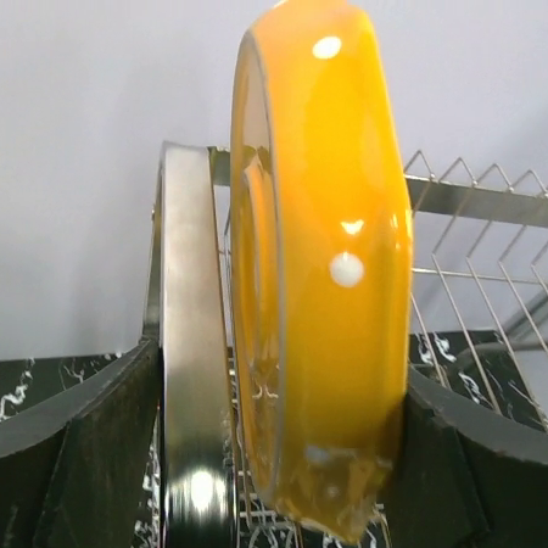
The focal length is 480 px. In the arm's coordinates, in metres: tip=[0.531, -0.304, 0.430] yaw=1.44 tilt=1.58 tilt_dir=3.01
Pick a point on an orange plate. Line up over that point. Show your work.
Orange plate: pixel (322, 218)
Spot straight below the gripper: (264, 358)
Offset right in the picture ≈ -0.005 m (measured in the arm's xy plane; from this camera angle, the point appears right of the landing spot)
Offset up in the picture ≈ -0.007 m (measured in the arm's xy plane; from this camera angle, the point appears above the landing spot)
Picture right, in the arm's axes = (cos(yaw), sin(yaw)) = (cos(1.44), sin(1.44)) = (0.130, 0.991)
Picture up, in the arm's axes = (-sin(yaw), cos(yaw)) = (-0.991, 0.130)
Move = offset right × picture right + offset up × picture up = -0.005 × (0.130, 0.991) + (-0.007) × (-0.991, 0.130) = (0.006, -0.006) m
Target = tip + move = (0.531, -0.304) + (0.006, -0.006) = (0.537, -0.310) m
Length of the move = √(0.006² + (-0.006)²) = 0.008 m
Lined up already (within 0.02 m)? 0.008 < 0.02, so yes
